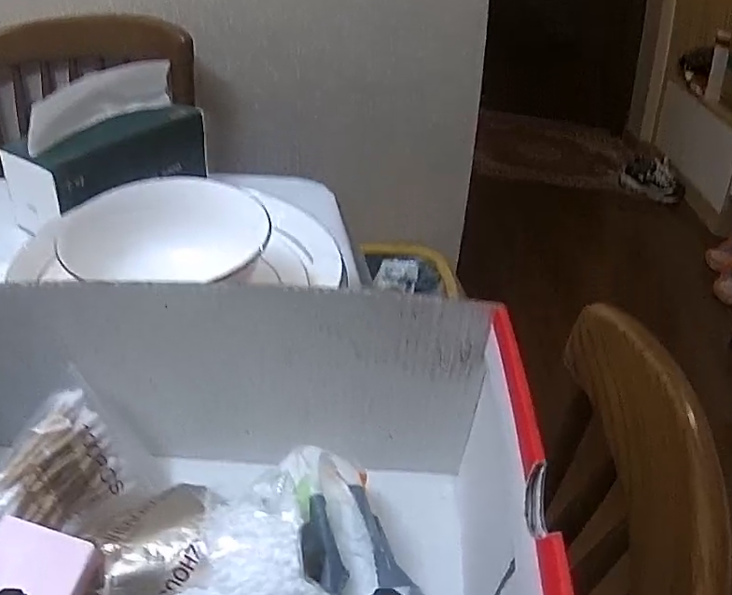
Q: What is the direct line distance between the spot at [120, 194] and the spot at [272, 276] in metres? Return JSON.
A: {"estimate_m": 0.103}
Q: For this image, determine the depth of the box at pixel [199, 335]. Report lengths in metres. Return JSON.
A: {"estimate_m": 0.295}
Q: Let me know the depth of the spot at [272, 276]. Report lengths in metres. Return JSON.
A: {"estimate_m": 0.419}
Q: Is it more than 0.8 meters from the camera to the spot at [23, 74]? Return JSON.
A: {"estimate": true}
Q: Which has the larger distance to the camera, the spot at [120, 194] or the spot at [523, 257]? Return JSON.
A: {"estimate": "spot at [523, 257]"}
